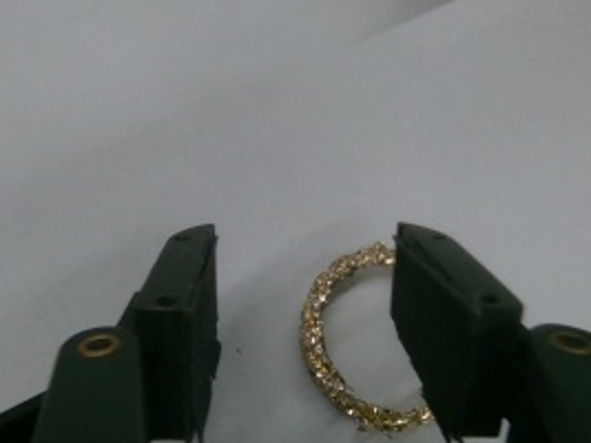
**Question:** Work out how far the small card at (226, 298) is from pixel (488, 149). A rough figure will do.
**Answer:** The camera can't see the small card from here.

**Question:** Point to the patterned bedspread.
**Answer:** I can't see the patterned bedspread here.

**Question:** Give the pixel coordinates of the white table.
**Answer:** (9, 136)

